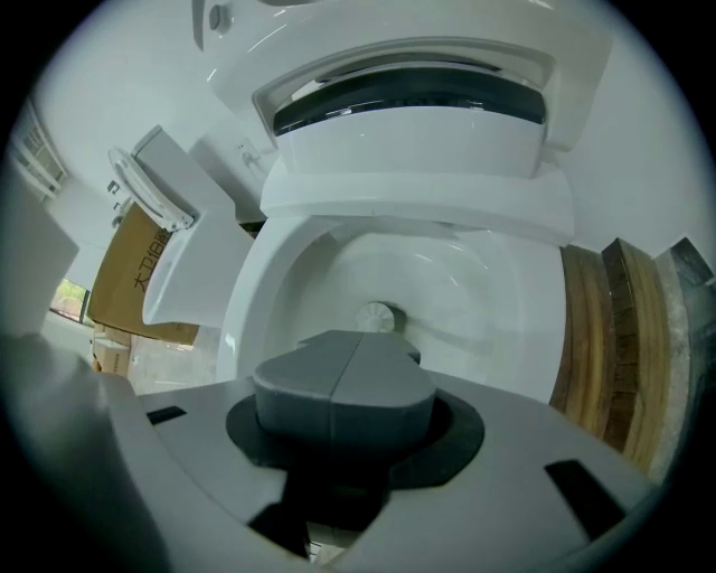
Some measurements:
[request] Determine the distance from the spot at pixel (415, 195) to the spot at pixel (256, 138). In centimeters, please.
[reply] roughly 23.0 cm
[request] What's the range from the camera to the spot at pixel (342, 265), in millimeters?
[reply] Close to 322 mm.
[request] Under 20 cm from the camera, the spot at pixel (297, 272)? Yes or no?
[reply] no
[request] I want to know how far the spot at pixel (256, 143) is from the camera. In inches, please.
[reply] About 7.1 in from the camera.
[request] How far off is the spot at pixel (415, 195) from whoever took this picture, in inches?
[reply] Maybe 5.9 in.
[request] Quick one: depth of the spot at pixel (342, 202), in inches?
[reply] Its depth is about 7.2 in.
